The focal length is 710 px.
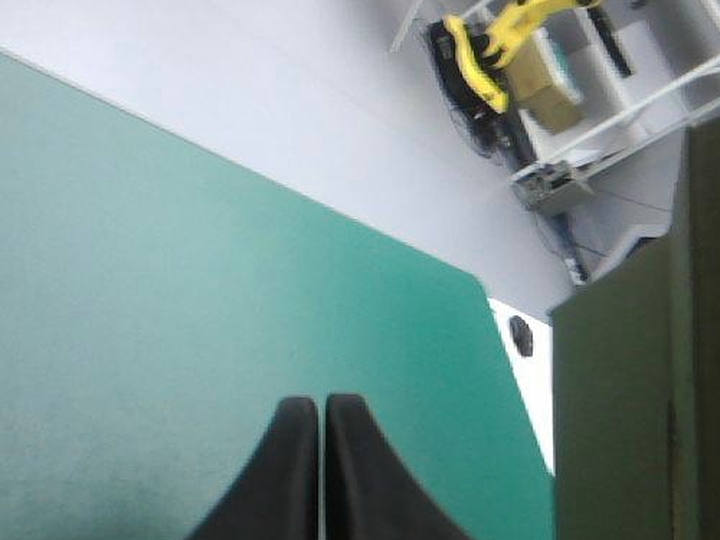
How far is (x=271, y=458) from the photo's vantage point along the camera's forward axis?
0.312ft

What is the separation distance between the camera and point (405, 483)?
3.42 inches

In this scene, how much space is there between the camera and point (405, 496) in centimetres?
8.7

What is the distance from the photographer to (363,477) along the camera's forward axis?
0.090 metres

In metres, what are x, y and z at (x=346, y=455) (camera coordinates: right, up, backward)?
(-0.002, -0.025, -0.098)

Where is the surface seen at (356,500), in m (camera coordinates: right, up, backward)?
(0.000, -0.027, -0.085)

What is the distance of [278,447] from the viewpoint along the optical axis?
9.8 centimetres

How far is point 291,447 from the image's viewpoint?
98 mm

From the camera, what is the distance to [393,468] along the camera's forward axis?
9.5 centimetres

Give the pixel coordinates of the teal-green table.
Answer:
(78, 311)

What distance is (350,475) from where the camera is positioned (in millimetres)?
91
